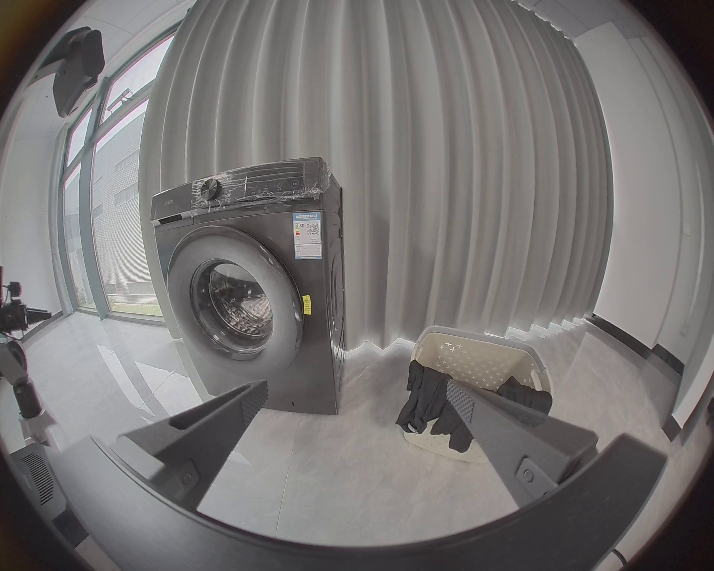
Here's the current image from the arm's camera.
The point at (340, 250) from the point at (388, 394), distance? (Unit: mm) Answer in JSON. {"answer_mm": 644}
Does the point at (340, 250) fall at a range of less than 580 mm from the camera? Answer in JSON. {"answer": false}
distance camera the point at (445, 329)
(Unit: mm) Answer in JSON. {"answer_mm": 617}
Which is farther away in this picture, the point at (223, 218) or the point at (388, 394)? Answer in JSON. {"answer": "point at (388, 394)"}
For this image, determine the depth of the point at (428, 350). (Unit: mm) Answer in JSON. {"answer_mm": 625}
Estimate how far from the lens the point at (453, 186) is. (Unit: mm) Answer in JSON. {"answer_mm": 828}
